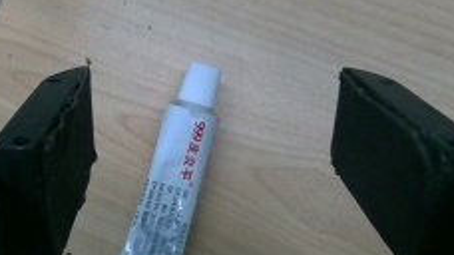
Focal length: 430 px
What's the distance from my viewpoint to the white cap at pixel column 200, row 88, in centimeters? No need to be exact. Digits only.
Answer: 17
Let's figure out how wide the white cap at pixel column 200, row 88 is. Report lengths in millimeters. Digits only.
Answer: 13
